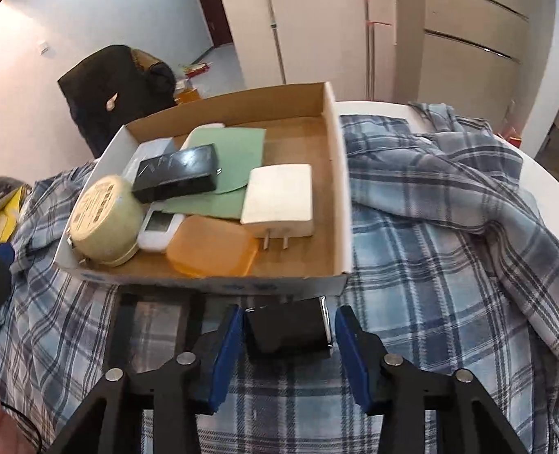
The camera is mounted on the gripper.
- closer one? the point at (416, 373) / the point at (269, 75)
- The point at (416, 373)
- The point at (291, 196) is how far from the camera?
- ~16.3 cm
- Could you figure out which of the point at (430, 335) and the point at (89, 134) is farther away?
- The point at (89, 134)
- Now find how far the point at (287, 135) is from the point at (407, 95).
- ~120.9 cm
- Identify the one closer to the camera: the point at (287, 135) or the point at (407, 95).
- The point at (287, 135)
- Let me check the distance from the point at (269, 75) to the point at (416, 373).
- ~164.3 cm
